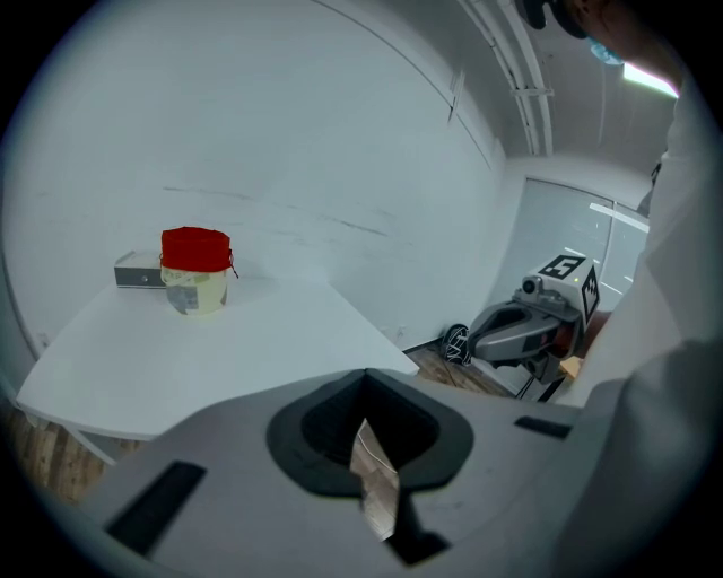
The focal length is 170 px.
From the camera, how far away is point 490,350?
0.14 m

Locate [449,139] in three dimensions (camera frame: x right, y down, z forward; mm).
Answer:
(594, -1042, 884)

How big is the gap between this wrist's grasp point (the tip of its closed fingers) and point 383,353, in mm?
358

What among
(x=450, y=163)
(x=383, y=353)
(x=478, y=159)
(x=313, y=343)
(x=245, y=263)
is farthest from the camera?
(x=478, y=159)

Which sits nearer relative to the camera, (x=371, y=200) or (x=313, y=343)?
(x=313, y=343)

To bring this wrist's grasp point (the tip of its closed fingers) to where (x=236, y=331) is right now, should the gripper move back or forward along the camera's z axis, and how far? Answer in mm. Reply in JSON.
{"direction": "forward", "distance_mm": 234}

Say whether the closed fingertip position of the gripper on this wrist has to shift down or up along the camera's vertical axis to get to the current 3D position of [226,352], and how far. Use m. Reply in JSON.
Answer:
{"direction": "down", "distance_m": 0.077}

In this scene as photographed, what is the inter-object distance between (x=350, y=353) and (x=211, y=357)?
30.6cm

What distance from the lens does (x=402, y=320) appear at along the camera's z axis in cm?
139.8

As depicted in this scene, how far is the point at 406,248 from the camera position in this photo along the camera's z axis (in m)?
1.08

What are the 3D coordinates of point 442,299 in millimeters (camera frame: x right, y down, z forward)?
(810, 116, 1662)

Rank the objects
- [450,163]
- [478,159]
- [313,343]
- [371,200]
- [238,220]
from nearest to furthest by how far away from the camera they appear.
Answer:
[313,343] < [238,220] < [371,200] < [450,163] < [478,159]

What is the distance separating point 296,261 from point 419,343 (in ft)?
5.29

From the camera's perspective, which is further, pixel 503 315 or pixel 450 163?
pixel 450 163

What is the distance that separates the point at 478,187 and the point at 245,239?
1.86 metres

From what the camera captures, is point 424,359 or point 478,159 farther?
point 424,359

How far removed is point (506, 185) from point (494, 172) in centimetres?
51.6

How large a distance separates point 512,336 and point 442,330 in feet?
7.10

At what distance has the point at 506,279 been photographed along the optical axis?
1.68 metres

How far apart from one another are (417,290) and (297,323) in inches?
42.77

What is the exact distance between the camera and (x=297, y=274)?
2.463 feet

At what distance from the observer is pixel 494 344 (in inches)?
5.46

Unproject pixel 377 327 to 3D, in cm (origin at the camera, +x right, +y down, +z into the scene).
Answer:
(10.6, 29.5, 124.8)

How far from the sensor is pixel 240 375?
0.815ft

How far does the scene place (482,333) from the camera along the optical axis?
15.7 centimetres

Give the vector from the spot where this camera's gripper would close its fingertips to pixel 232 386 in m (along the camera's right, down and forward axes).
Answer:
(-0.230, 0.113, 0.112)

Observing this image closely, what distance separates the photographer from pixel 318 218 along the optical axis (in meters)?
0.70
